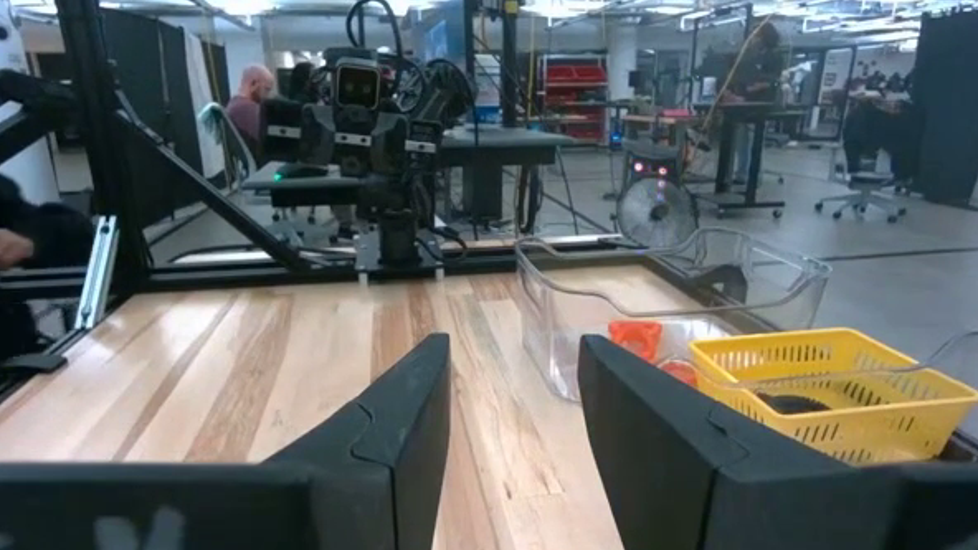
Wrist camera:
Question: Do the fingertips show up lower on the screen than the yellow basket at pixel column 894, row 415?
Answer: No.

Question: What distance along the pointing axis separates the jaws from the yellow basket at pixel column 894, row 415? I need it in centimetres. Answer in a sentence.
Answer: The approach-axis offset between the TCP and the yellow basket at pixel column 894, row 415 is 19.1 centimetres.

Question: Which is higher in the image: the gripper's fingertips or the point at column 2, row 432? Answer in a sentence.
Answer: In the image, the gripper's fingertips appear higher than the point at column 2, row 432.

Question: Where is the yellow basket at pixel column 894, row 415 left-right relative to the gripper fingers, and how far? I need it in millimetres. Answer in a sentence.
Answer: In the left-right direction, the yellow basket at pixel column 894, row 415 is displaced from the claw by 266 millimetres right.

